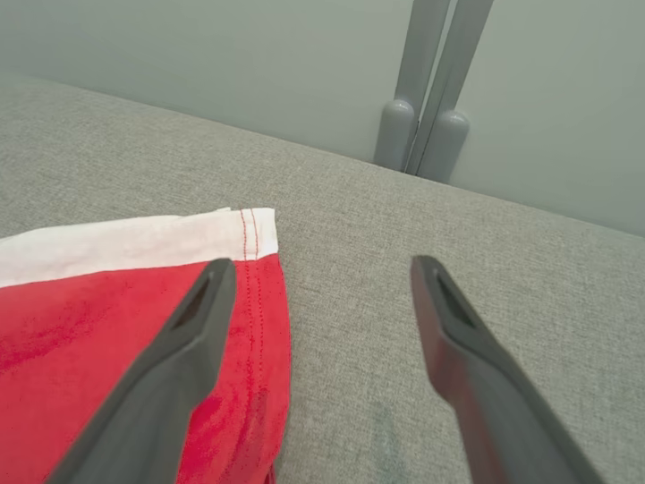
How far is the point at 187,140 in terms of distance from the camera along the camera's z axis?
0.305 m

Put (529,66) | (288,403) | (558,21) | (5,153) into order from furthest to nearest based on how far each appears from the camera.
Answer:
(529,66) > (558,21) > (5,153) > (288,403)

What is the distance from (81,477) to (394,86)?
53.8 cm

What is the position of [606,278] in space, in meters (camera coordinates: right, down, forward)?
(0.160, 0.021, 0.252)

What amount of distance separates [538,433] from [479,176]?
57.6cm

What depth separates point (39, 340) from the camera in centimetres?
17.5

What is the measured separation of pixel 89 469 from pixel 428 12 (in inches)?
19.84

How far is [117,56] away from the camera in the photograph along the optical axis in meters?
0.622

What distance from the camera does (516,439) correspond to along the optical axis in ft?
0.221

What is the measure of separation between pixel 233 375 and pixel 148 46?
0.564 metres

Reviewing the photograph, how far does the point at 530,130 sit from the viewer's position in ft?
1.729

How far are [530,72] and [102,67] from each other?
588 mm

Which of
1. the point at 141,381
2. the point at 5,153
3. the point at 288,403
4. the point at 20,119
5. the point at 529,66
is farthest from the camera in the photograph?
the point at 529,66

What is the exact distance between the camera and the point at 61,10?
58.8cm

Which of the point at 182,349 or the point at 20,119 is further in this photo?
the point at 20,119

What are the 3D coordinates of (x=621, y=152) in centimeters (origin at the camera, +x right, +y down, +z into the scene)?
(34.4, -10.3, 51.1)

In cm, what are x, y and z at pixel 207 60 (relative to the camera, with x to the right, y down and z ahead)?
(-15.3, -24.4, 58.1)

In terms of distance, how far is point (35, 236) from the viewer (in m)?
0.204

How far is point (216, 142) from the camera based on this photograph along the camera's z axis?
0.305m

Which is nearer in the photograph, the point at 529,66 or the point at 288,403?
the point at 288,403

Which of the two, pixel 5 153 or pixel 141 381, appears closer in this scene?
pixel 141 381

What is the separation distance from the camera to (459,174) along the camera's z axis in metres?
0.606

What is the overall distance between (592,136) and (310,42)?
1.126 ft
